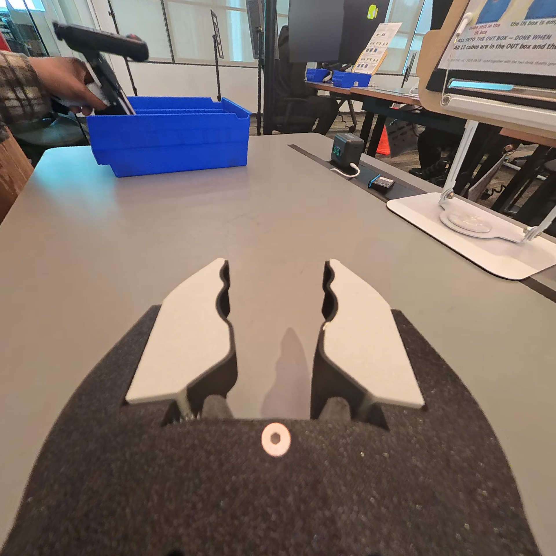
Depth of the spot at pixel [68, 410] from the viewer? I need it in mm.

About 57 mm.

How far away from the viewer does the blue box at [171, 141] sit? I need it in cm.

About 43.8 cm.

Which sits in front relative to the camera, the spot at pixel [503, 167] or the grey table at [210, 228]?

The grey table at [210, 228].

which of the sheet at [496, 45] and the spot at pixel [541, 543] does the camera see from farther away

The sheet at [496, 45].

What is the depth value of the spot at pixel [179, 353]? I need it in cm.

About 7.2 cm.

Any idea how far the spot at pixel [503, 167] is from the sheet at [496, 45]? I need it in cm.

About 417.6 cm.

